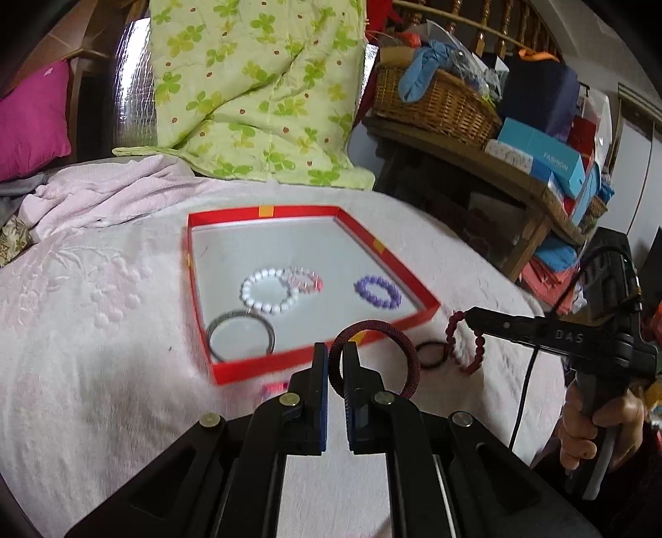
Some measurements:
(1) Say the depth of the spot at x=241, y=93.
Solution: Close to 0.631m.
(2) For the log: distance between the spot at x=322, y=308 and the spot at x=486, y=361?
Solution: My estimate is 0.219m.
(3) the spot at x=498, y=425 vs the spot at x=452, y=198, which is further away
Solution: It's the spot at x=452, y=198.
